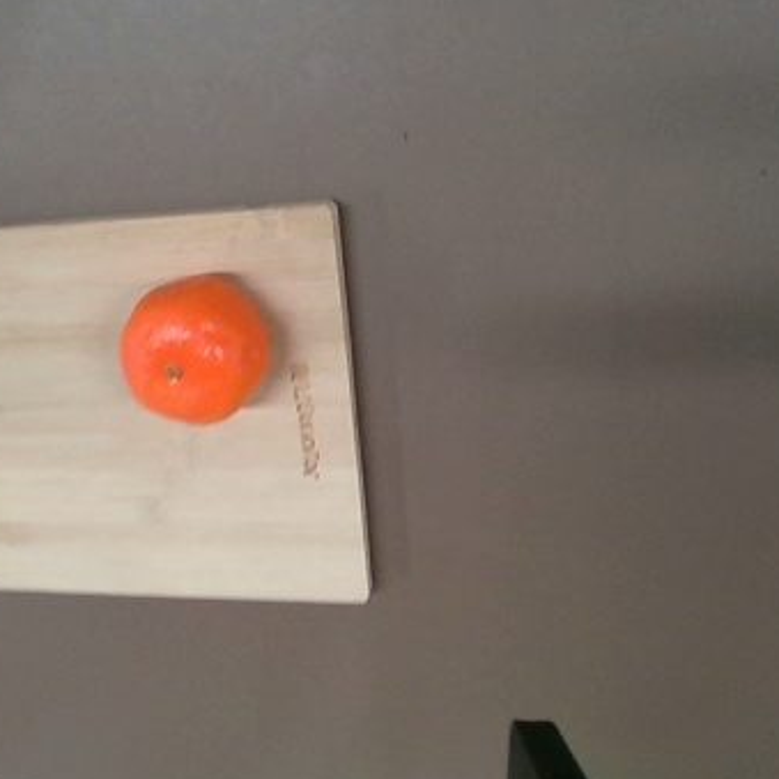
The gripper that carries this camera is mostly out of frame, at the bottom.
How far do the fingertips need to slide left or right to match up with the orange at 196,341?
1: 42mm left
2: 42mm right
1
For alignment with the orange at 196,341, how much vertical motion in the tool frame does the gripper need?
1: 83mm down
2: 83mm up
2
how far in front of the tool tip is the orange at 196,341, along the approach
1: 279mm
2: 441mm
1
